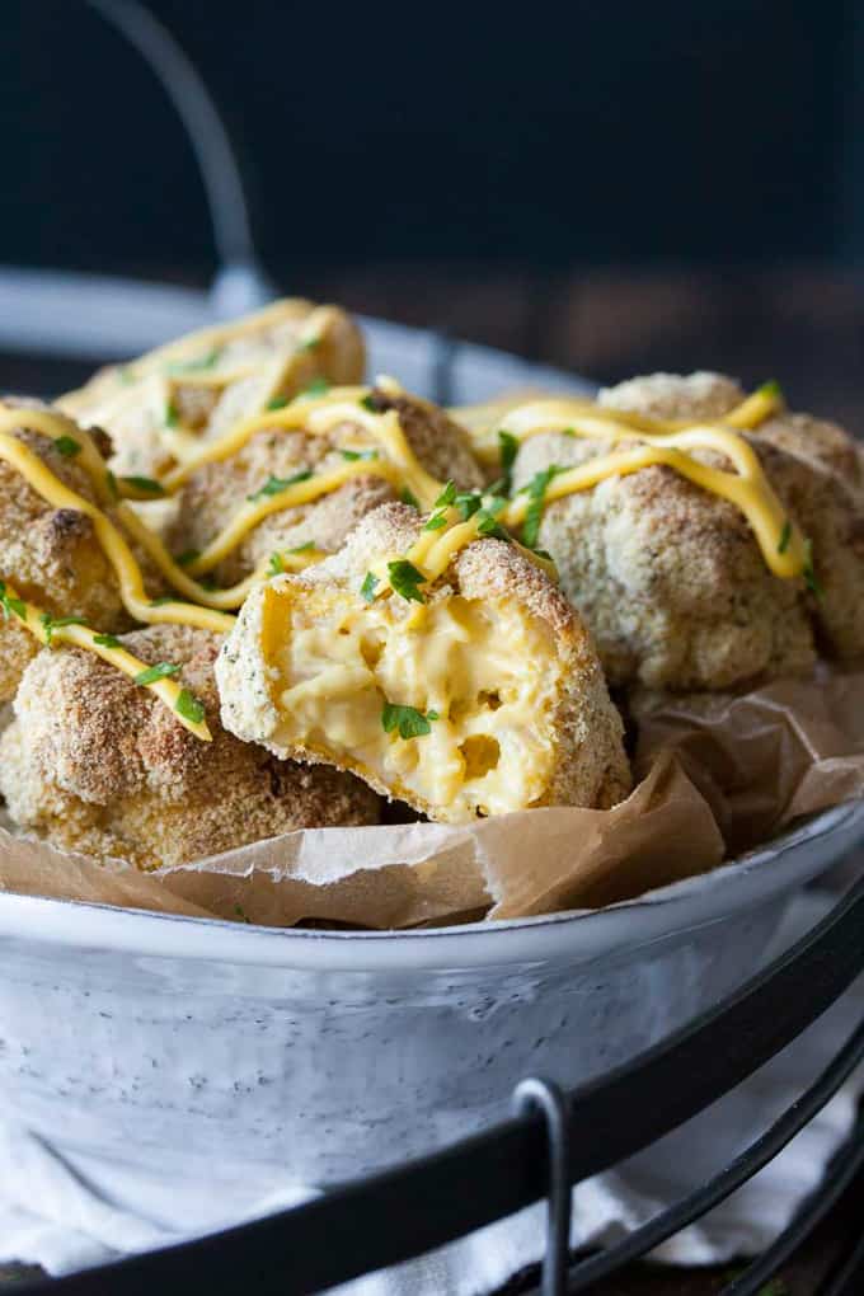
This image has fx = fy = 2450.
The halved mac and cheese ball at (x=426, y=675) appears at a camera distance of 13 inches.
